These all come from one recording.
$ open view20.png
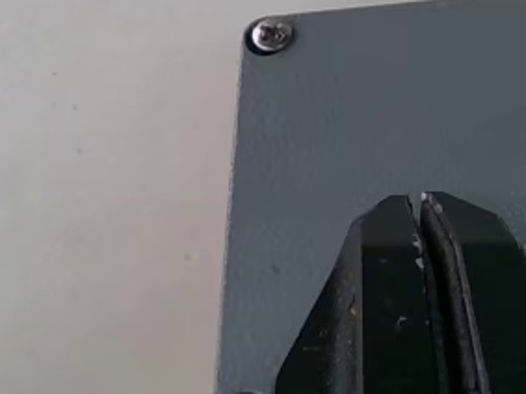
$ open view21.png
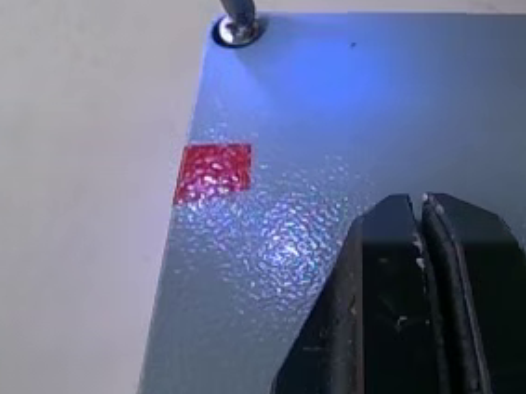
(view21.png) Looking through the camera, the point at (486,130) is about eleven centimetres away.
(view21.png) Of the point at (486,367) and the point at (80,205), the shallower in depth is the point at (486,367).
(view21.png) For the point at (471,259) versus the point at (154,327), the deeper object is the point at (154,327).
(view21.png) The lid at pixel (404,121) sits eleven centimetres from the camera.
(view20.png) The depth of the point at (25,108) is twenty-one centimetres.
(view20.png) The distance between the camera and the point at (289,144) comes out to eleven centimetres.
